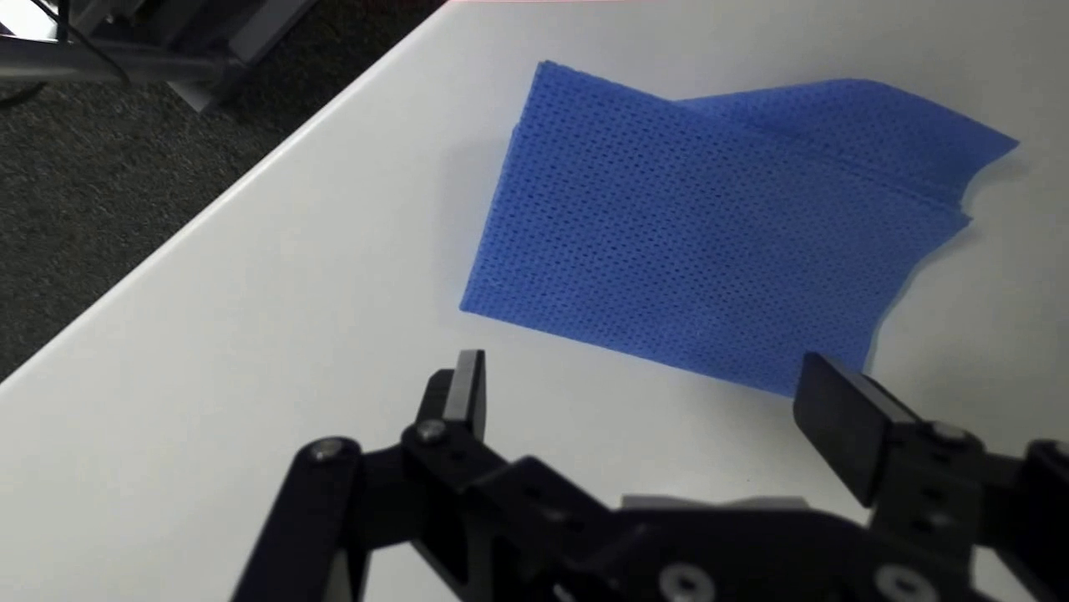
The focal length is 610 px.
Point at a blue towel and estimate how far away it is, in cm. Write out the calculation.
Location: (694, 227)
Edge pixels: (699, 373), (775, 88)
Apparent size = sqrt((775 - 699)**2 + (373 - 88)**2) = 295 px
Actual size ~ 12.5 cm
Depth = focal length * actual size / apparent size = 610 * 12.5 / 295 = 25.8 cm
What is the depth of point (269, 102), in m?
1.036
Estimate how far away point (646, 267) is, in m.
0.259
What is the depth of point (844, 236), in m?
0.265
